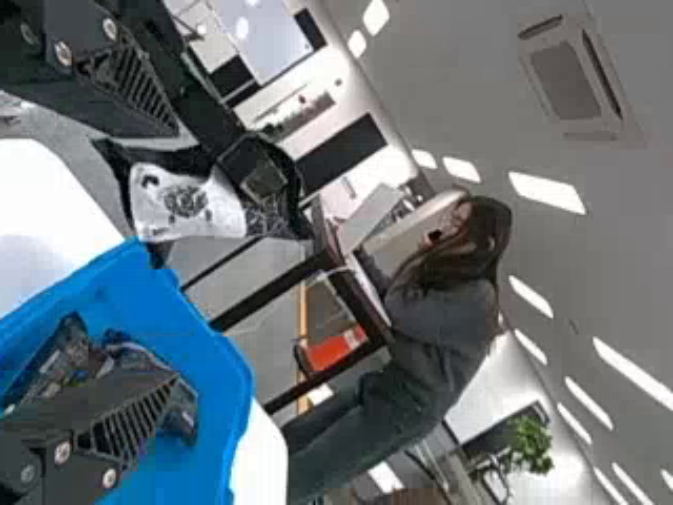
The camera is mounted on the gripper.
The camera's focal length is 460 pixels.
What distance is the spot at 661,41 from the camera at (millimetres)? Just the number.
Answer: 2241
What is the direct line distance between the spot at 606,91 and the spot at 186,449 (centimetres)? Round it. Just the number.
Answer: 318
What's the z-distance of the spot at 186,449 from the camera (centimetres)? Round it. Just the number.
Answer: 48
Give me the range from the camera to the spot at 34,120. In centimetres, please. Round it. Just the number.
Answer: 238
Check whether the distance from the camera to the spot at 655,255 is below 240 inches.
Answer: Yes.
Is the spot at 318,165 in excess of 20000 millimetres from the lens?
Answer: No.
